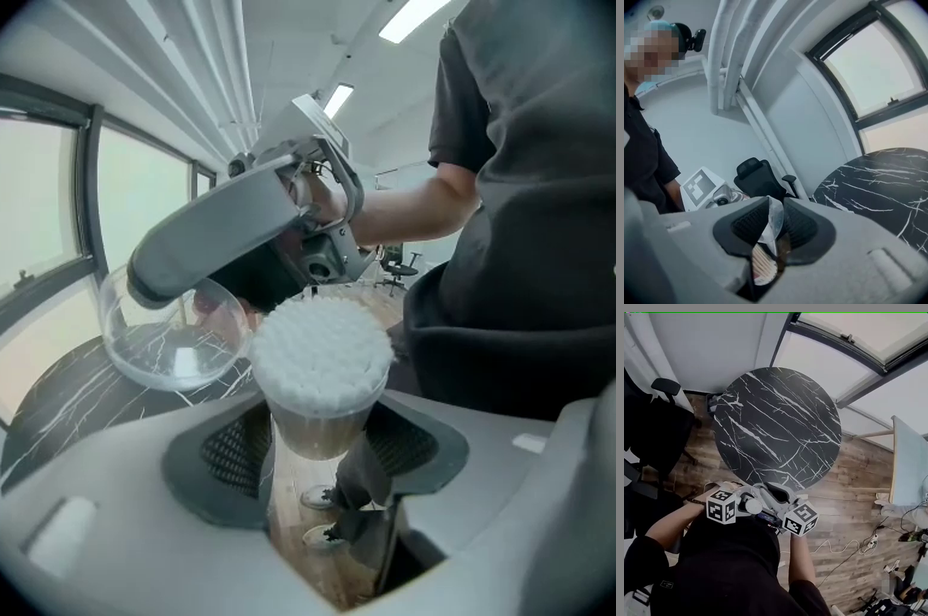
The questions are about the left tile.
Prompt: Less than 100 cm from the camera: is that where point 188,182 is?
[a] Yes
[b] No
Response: b

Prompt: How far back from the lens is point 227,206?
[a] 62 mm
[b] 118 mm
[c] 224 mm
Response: a

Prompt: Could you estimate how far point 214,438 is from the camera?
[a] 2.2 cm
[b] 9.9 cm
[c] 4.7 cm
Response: c

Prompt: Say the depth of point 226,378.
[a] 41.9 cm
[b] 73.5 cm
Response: a

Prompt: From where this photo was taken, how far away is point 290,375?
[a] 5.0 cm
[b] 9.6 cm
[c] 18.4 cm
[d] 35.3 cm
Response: a

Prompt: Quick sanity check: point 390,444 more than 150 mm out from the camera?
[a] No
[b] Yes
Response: a

